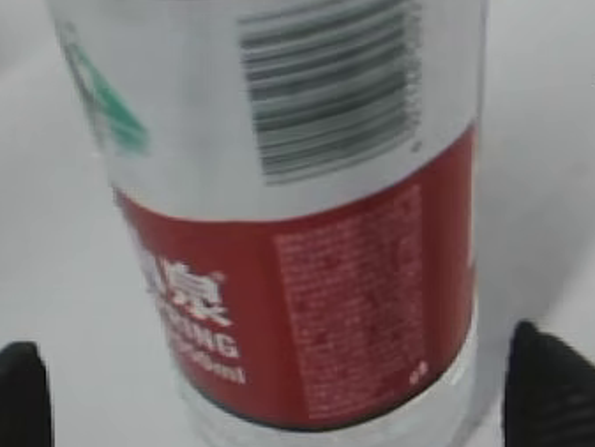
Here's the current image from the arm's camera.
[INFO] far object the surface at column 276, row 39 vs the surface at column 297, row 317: the surface at column 297, row 317
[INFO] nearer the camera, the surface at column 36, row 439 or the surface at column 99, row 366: the surface at column 36, row 439
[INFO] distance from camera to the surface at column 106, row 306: 21.4 cm
